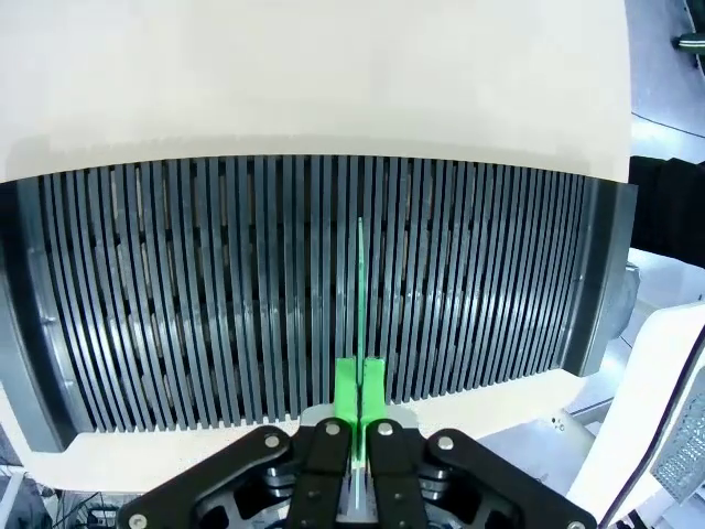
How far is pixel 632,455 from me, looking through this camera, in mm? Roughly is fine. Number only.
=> 559
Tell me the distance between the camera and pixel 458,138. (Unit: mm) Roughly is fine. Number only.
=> 261
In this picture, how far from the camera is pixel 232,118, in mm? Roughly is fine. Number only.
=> 215
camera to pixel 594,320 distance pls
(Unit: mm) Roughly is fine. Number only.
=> 301
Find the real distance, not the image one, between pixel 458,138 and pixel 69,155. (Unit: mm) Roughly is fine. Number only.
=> 259
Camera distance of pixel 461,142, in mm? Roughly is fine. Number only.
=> 262
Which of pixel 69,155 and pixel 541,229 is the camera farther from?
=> pixel 541,229
